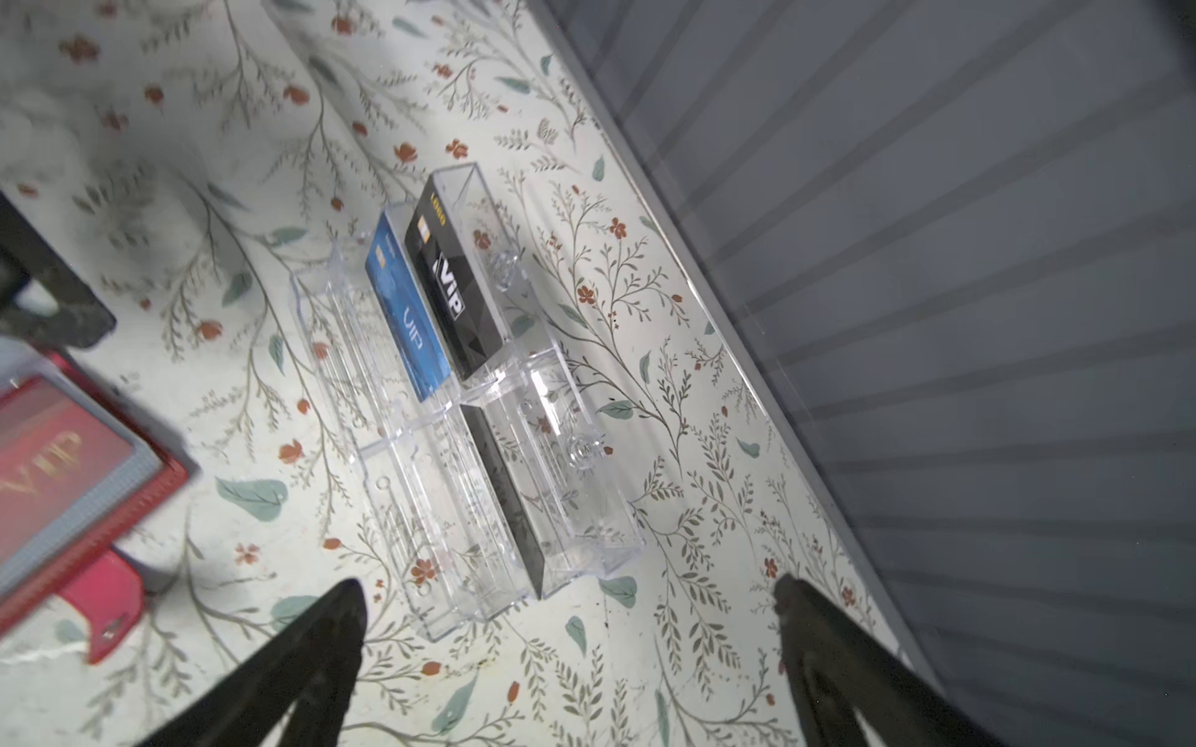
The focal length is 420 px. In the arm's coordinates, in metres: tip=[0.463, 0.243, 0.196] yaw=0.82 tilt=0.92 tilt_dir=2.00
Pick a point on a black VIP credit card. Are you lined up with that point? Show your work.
Black VIP credit card: pixel (433, 242)
Where the gripper would land if lowered vertically: (445, 562)
Offset right in the picture ≈ -0.037 m
Offset up in the picture ≈ 0.145 m
Picture right, in the arm's axes = (cos(yaw), sin(yaw)) = (cos(0.82), sin(0.82)) = (0.682, 0.731)
Picture up, in the arm's axes = (-sin(yaw), cos(yaw)) = (-0.731, 0.682)
Move = offset right · picture right + offset up · picture up = -0.037 · (0.682, 0.731) + 0.145 · (-0.731, 0.682) = (-0.131, 0.072) m
New position = tip + move = (0.463, 0.243) + (-0.131, 0.072) = (0.332, 0.315) m
Length of the move = √((-0.131)² + 0.072²) = 0.149 m
Lined up (within 0.02 m)? 0.149 ≥ 0.02, so no
